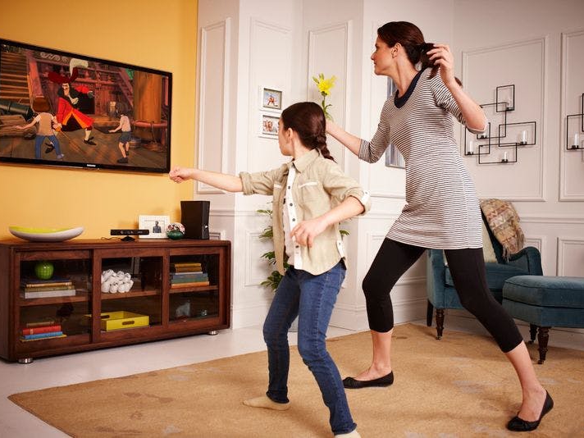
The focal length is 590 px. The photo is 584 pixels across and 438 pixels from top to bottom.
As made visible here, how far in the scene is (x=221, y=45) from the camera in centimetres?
437

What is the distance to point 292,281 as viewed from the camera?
2113mm

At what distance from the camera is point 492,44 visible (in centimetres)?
491

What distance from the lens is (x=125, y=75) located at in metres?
4.06

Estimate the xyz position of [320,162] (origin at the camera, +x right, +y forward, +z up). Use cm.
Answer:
(10, 205, 19)

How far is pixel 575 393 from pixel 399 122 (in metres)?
1.49

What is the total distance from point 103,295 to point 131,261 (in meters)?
0.26

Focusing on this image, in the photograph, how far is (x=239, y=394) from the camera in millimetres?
2557

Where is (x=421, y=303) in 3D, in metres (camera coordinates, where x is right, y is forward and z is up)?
(1.06, 4.86, -0.69)

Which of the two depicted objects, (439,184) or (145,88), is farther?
(145,88)

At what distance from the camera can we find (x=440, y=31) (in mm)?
5020

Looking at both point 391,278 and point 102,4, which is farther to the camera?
point 102,4

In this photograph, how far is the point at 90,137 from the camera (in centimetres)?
387

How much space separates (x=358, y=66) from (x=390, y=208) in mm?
1090

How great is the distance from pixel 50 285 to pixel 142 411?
1257mm

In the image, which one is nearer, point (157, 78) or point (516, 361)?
point (516, 361)

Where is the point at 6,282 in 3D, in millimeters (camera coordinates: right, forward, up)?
(-1500, 3111, -334)

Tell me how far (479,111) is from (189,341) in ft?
7.95

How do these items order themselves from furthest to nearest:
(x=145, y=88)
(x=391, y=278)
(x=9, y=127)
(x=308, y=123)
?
1. (x=145, y=88)
2. (x=9, y=127)
3. (x=391, y=278)
4. (x=308, y=123)

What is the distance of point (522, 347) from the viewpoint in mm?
2205

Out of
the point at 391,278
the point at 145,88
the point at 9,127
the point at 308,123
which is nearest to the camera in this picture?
the point at 308,123

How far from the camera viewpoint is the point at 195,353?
11.2 ft

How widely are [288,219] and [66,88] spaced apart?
2352 mm
